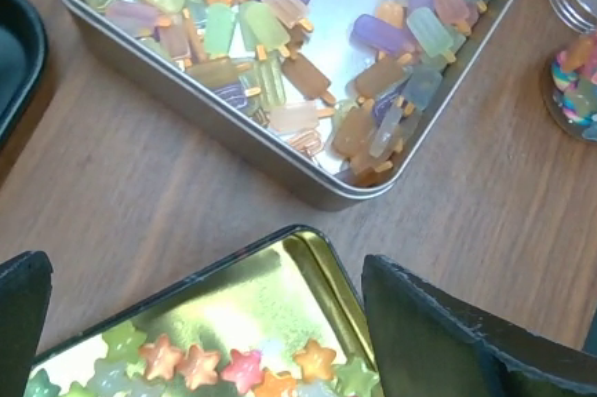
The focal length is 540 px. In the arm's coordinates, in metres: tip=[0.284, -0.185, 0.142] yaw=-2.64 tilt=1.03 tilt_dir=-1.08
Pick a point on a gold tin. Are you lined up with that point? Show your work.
Gold tin: at (283, 292)
Where the gripper would land, going straight down: (209, 269)
Offset right in the picture ≈ 0.036 m
Offset up in the picture ≈ -0.011 m
Picture right, in the arm's axes = (cos(yaw), sin(yaw)) = (cos(-2.64), sin(-2.64)) = (-0.877, -0.481)
Picture up, in the arm's axes = (-sin(yaw), cos(yaw)) = (0.481, -0.877)
Move = offset right * picture right + offset up * picture up = 0.036 * (-0.877, -0.481) + (-0.011) * (0.481, -0.877) = (-0.037, -0.008) m
New position = tip + move = (0.284, -0.185) + (-0.037, -0.008) = (0.247, -0.193) m
Length of the move = sqrt((-0.037)^2 + (-0.008)^2) = 0.038 m
Lined up (within 0.02 m)? 0.038 >= 0.02, so no
